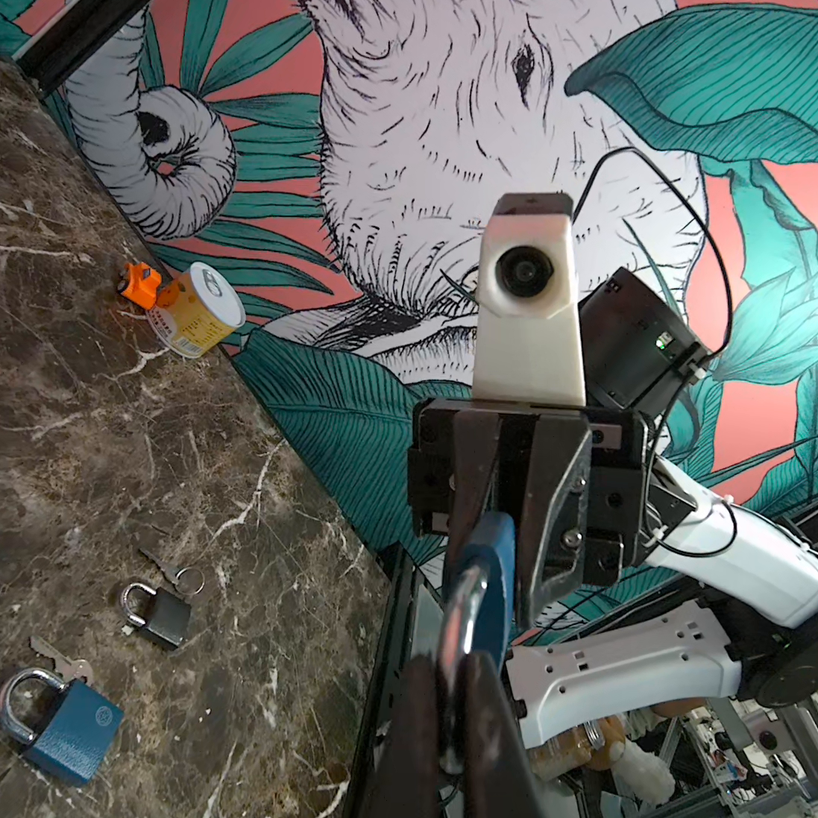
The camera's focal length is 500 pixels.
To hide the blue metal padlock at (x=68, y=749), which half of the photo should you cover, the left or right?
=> Left
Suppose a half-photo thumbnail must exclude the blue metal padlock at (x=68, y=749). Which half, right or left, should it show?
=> Right
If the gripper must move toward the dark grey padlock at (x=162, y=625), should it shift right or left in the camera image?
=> Left
